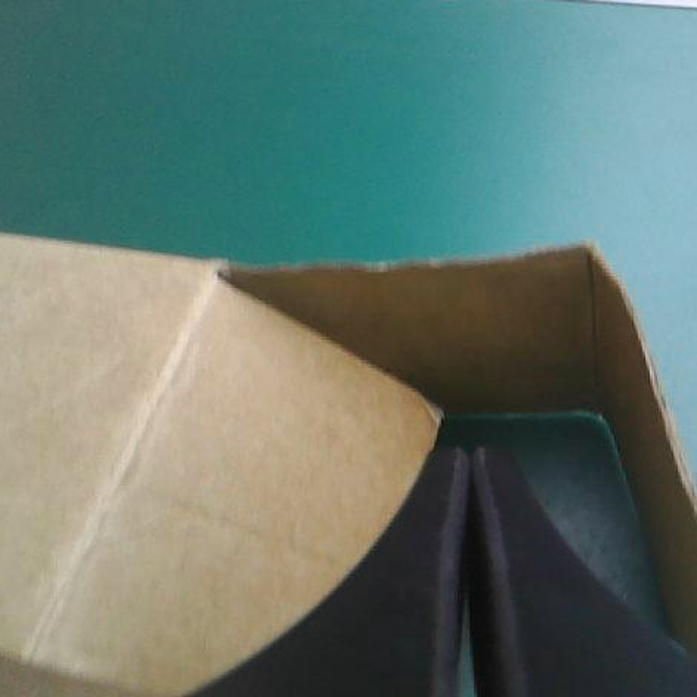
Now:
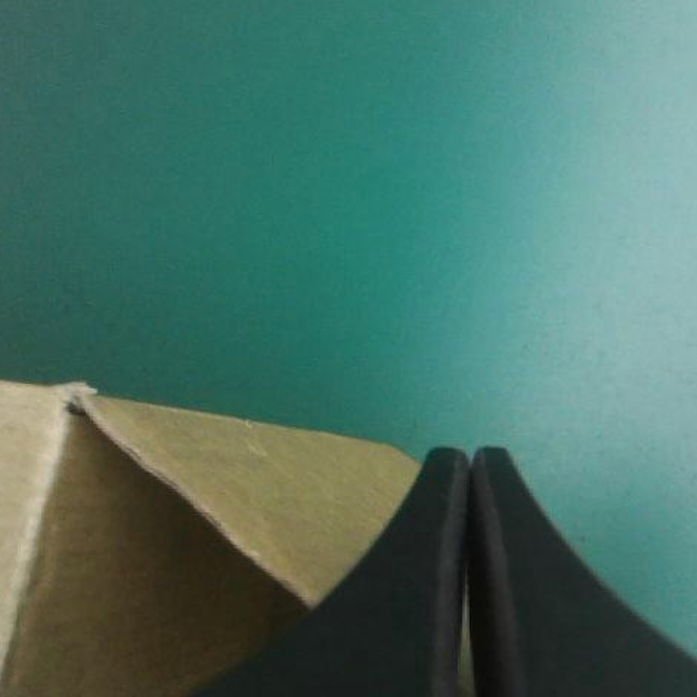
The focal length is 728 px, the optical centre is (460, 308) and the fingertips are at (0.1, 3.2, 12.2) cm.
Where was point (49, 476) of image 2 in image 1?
[200, 312]
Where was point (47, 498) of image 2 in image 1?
[197, 325]
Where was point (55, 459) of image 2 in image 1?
[205, 303]
